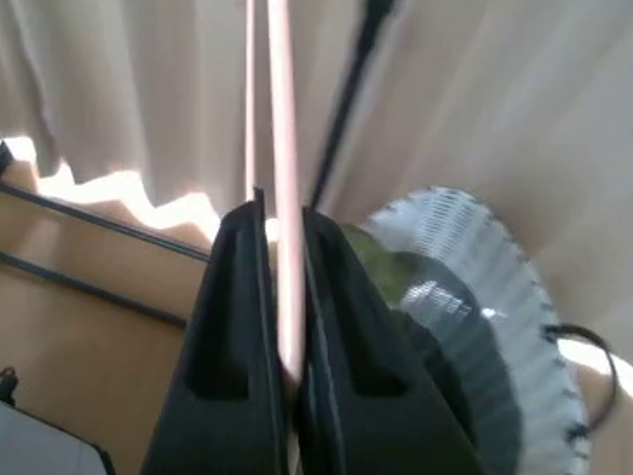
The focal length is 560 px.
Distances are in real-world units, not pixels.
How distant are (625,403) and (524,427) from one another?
0.577 meters

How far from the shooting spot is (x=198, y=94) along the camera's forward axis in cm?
94.4

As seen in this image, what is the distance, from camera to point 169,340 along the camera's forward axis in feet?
3.566

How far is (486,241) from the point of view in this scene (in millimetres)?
852

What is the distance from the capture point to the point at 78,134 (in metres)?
1.105

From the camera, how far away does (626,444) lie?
48.04 inches

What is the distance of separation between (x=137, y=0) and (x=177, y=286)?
1.842ft

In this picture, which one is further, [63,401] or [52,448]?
[63,401]

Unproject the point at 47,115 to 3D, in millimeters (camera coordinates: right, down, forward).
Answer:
(-541, -248, 1072)

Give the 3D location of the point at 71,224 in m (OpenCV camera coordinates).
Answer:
(-0.527, -0.028, 1.154)

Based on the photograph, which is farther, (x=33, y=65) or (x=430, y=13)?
(x=33, y=65)

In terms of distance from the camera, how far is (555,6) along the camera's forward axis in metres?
0.737

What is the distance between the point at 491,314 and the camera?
876 millimetres

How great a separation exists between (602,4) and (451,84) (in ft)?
0.681

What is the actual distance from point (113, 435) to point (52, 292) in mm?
320

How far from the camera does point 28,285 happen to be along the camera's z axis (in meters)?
1.083

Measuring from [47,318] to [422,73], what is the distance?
824 mm

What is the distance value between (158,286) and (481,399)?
637 mm

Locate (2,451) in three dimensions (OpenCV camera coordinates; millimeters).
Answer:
(-426, 293, 705)

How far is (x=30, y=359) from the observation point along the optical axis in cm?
102.2

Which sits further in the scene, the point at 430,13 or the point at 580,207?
the point at 580,207
